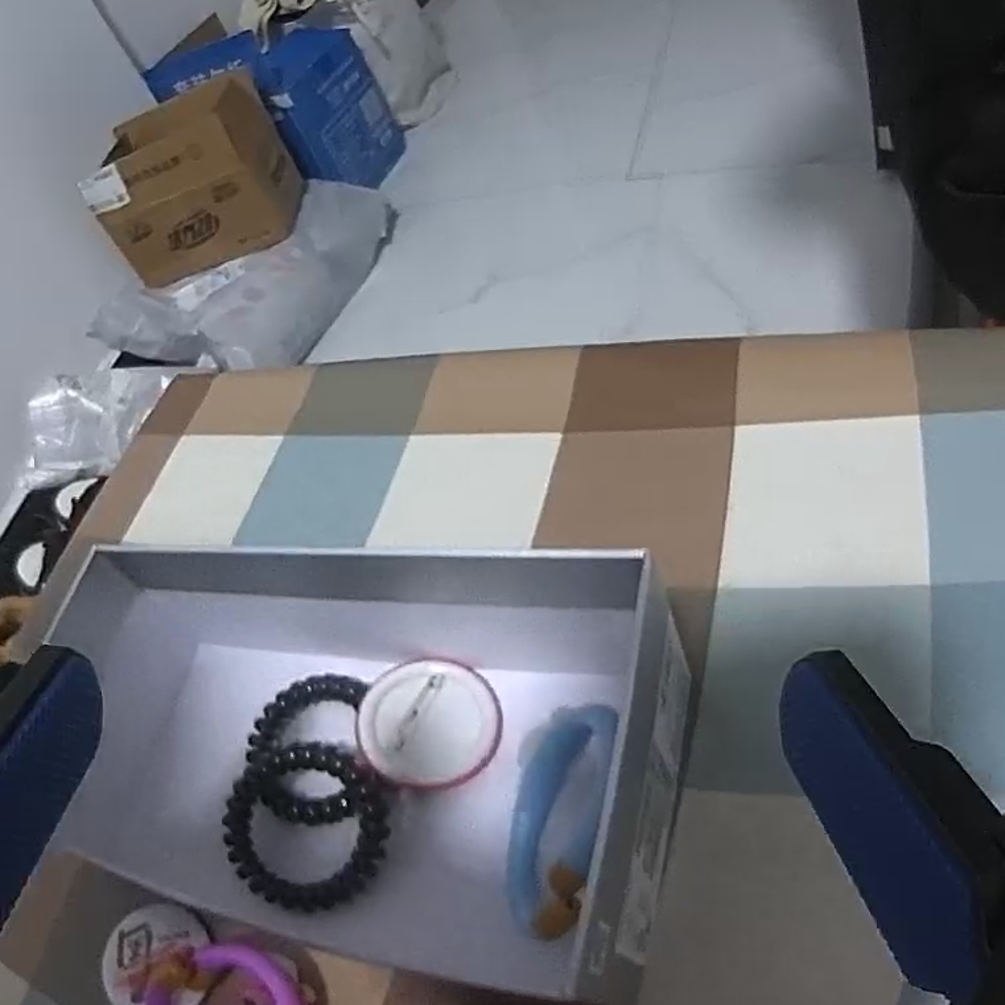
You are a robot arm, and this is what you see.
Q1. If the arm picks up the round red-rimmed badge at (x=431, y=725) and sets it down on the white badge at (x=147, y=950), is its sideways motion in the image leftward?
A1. yes

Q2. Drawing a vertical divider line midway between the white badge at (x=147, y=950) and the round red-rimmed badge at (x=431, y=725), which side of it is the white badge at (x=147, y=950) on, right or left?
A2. left

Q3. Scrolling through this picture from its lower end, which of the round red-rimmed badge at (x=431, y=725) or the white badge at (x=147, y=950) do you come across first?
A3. the white badge

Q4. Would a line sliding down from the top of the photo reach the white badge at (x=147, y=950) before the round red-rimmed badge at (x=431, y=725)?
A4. no

